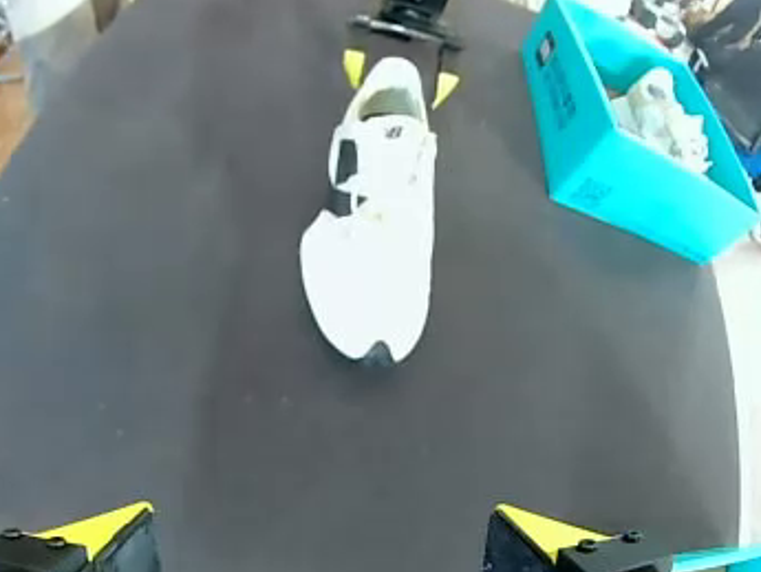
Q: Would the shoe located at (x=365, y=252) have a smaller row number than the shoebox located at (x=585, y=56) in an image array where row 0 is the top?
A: no
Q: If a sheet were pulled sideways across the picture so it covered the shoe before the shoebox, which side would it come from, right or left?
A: left
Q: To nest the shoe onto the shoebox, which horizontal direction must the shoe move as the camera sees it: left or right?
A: right
